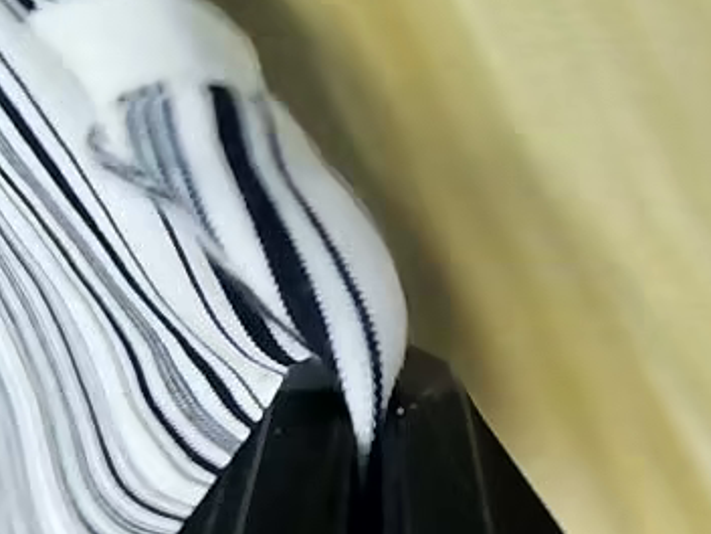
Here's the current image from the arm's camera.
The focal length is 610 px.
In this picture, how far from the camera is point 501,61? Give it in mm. Maybe 149 millimeters.
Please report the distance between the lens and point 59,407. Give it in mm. It's 149 millimeters away.
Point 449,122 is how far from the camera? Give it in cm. I'd say 15.1 centimeters.
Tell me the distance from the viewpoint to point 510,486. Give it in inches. 2.4 inches.
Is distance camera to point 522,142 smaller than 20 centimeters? Yes
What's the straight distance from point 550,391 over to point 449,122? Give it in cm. About 6.9 centimeters.
